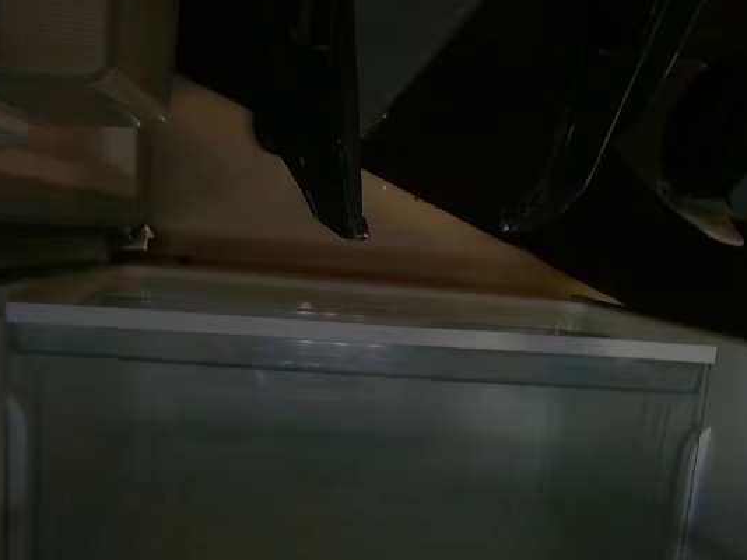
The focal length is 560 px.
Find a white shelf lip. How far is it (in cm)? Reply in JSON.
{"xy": [20, 312], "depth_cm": 30.2}
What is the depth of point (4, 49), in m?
0.250
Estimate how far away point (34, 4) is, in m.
0.247
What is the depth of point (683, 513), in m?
0.374
